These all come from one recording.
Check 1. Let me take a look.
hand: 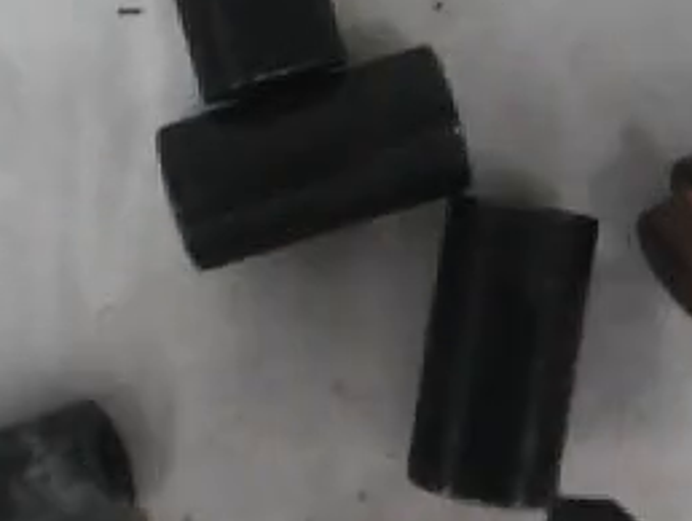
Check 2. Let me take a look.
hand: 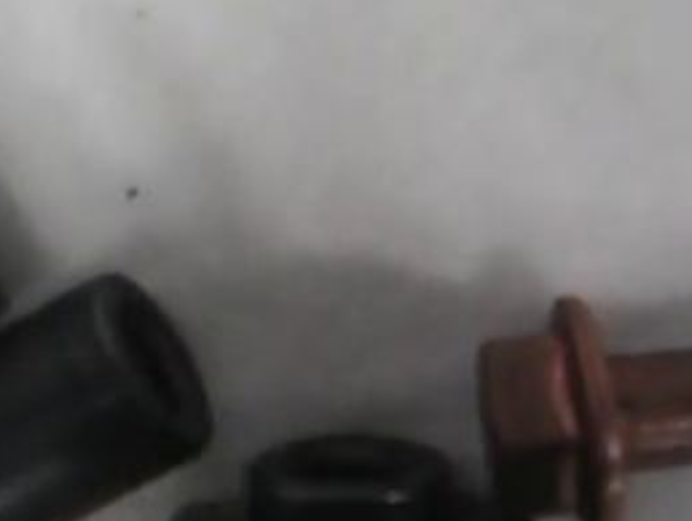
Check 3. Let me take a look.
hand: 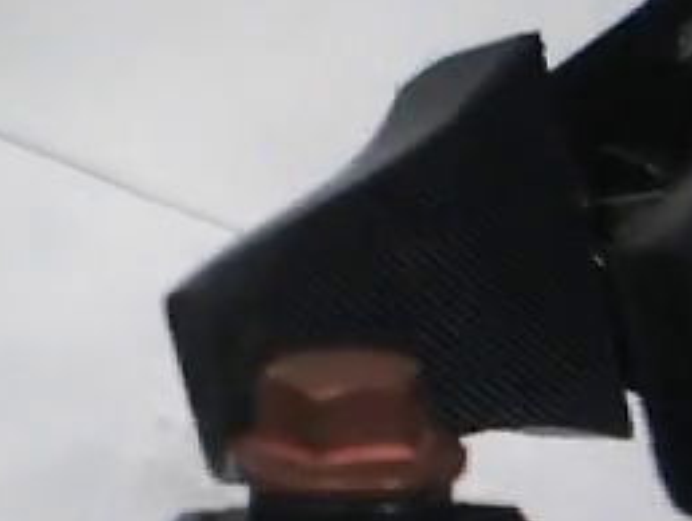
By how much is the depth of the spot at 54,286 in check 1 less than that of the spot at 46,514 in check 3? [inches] 15.6 in
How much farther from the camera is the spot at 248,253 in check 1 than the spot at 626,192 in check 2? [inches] 1.0 in
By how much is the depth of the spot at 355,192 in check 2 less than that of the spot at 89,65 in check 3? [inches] 25.3 in
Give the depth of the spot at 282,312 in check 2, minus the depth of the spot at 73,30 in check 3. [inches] -25.0 in
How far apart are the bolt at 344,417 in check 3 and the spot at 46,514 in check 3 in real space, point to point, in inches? 18.6 in
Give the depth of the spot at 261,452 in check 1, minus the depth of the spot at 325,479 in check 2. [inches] 2.2 in
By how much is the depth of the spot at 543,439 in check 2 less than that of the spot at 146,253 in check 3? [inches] 25.1 in
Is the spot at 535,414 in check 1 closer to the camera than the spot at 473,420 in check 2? no
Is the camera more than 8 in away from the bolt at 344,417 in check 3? no
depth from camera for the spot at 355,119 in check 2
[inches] 4.7 in
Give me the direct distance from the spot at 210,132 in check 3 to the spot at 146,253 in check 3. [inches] 3.1 in
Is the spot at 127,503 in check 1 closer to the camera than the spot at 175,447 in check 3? yes
